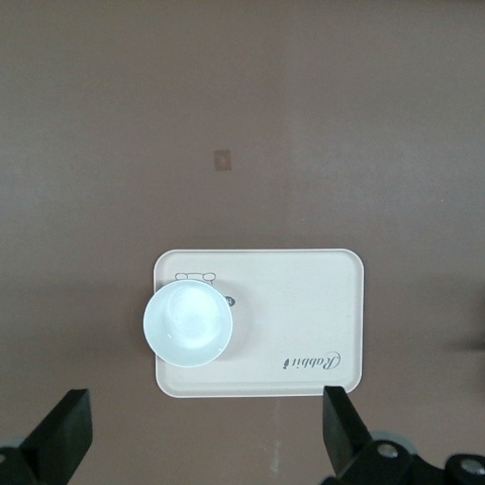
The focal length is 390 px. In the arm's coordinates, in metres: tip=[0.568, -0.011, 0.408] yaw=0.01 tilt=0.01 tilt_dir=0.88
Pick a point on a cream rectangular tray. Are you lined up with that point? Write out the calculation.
Cream rectangular tray: pixel (296, 298)
Where the gripper would land: (224, 267)
Offset right in the image ~ 0.106 m
Offset up in the image ~ -0.048 m
Image right, in the arm's axes = (cos(yaw), sin(yaw)) = (cos(0.01), sin(0.01)) = (1.000, 0.010)
Image up, in the arm's axes = (-sin(yaw), cos(yaw)) = (-0.010, 1.000)
Move = offset right * image right + offset up * image up = 0.106 * (1.000, 0.010) + (-0.048) * (-0.010, 1.000) = (0.106, -0.047) m
Target = tip + move = (0.568, -0.011) + (0.106, -0.047) = (0.674, -0.058) m
Distance to move = sqrt(0.106**2 + (-0.047)**2) = 0.116 m
Lined up (within 0.02 m)? 0.116 >= 0.02, so no
